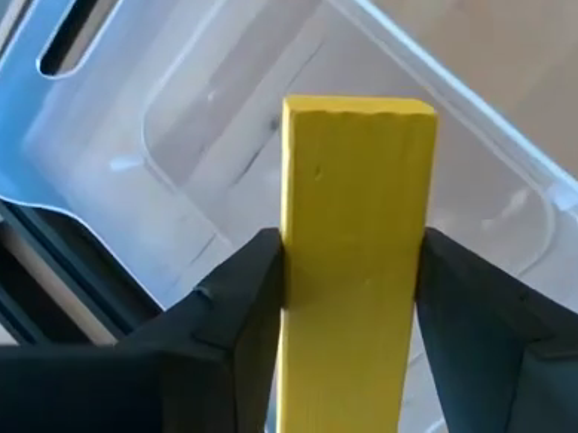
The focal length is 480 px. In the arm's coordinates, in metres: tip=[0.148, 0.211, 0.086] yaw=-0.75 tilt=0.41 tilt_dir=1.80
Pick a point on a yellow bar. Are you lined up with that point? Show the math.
Yellow bar: pixel (351, 255)
Going straight down, the gripper lands at: (350, 254)
Offset right in the image ≈ 0.004 m
Offset up in the image ≈ 0.003 m
Image right, in the arm's axes = (cos(yaw), sin(yaw)) = (cos(-0.75), sin(-0.75)) = (0.732, -0.682)
Image up, in the arm's axes = (-sin(yaw), cos(yaw)) = (0.682, 0.732)
Move = offset right × image right + offset up × image up = 0.004 × (0.732, -0.682) + 0.003 × (0.682, 0.732) = (0.005, -0.001) m
Goal = tip + move = (0.148, 0.211) + (0.005, -0.001) = (0.153, 0.210) m
Length of the move = √(0.005² + (-0.001)²) = 0.005 m
Lined up (within 0.02 m)? 0.005 < 0.02, so yes
